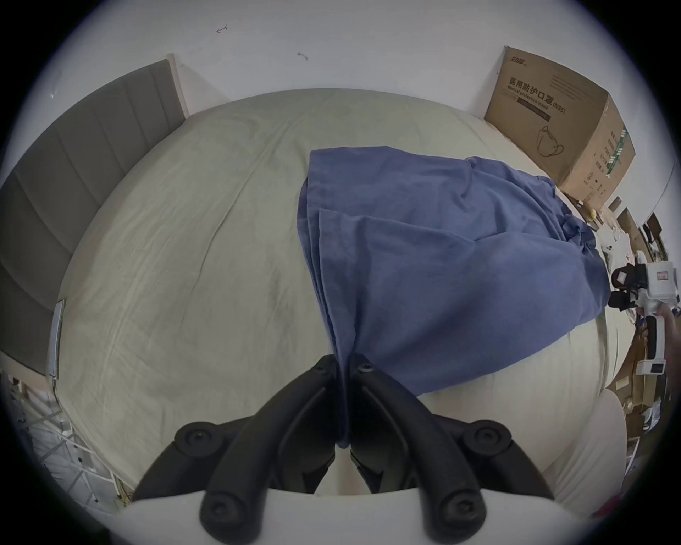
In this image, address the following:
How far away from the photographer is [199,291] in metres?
0.164

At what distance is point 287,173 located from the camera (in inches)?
9.90

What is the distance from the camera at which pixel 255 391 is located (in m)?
0.127

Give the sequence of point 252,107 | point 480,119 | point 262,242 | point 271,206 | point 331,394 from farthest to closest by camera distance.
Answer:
point 480,119, point 252,107, point 271,206, point 262,242, point 331,394

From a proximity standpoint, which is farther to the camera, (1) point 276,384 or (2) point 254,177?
(2) point 254,177

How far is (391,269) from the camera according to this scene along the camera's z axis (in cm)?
17.2

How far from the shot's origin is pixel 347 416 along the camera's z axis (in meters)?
0.086

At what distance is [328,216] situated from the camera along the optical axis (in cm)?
20.0

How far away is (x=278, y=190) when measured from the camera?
234 millimetres

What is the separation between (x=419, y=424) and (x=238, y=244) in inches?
8.21

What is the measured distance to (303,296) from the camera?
0.545 ft

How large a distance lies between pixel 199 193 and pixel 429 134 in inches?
18.90

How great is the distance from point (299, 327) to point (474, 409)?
16.8cm

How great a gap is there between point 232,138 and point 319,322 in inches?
17.28

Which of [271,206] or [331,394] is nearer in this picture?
[331,394]

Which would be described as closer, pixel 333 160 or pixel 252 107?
pixel 333 160

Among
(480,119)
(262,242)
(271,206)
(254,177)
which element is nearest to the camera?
(262,242)

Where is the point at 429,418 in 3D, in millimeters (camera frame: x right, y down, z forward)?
(30, 49, 53)

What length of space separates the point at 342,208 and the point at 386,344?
0.145 m

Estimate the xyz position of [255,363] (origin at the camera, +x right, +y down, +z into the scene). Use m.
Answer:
(-0.066, 0.070, 0.138)

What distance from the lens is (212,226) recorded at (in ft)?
0.667

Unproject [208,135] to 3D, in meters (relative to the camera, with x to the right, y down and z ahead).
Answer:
(-0.344, -0.358, 0.367)

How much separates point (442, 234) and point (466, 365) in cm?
12.5
